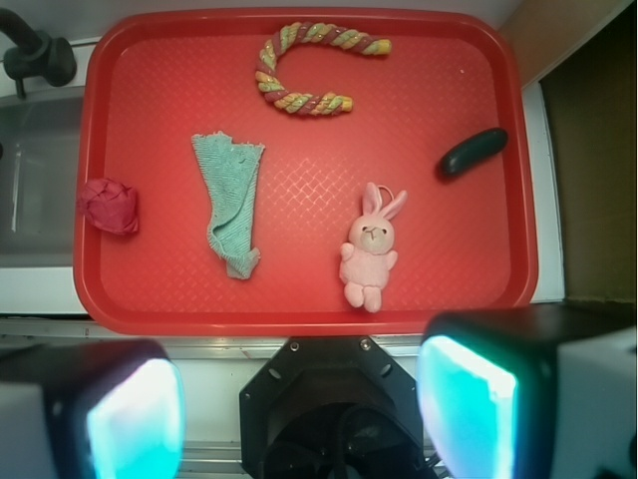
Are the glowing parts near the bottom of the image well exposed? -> No, the glowing cyan-white areas on the gripper are overly bright and blurry.
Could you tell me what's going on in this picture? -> A robot's gripper camera looks down at a red tray holding a curved twisted rope-like item, a teal cloth, a crumpled reddish-pink item, a pink plush bunny and a dark green elongated object, with part of a sink at the left.
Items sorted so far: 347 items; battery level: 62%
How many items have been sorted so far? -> 347 items have been sorted so far.
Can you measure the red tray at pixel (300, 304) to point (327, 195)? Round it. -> About 0.10 m.
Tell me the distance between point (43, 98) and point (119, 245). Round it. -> About 0.18 m.
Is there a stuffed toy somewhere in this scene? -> Yes, there is a small pink plush bunny.
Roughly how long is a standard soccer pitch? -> A standard soccer pitch is roughly 105 meters long.
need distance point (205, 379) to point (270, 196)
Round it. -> About 0.18 m.
